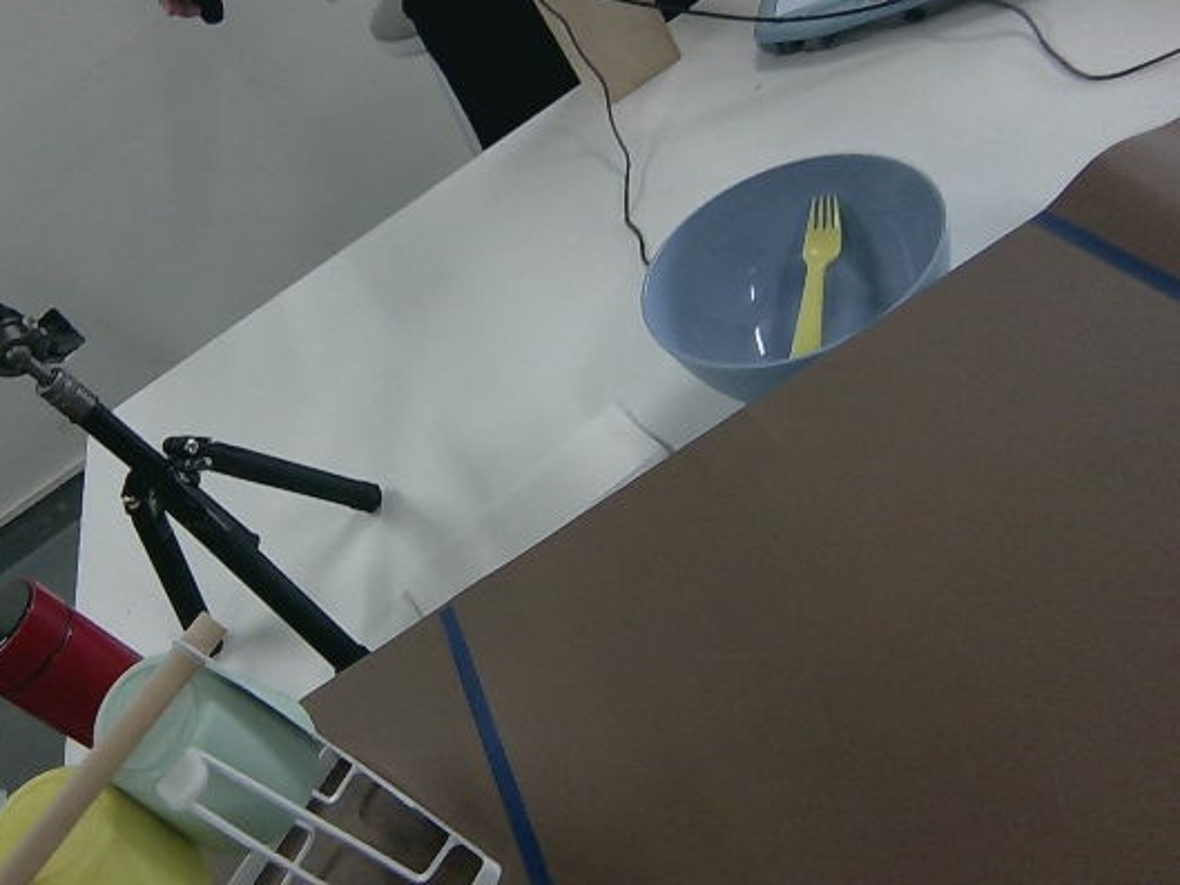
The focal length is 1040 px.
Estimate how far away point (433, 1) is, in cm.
139.1
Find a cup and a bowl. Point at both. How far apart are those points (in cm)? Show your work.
Cup: pixel (27, 645), depth ~ 51.9 cm
Bowl: pixel (726, 277), depth ~ 72.6 cm
Offset across the image ~ 44.8 cm
Depth offset = 72.6 - 51.9 = 20.7 cm
Total distance = sqrt(offset across the image**2 + depth offset**2) = sqrt(44.8**2 + 20.7**2) = 49.4 cm
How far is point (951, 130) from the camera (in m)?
0.80
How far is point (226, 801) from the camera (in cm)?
41.9
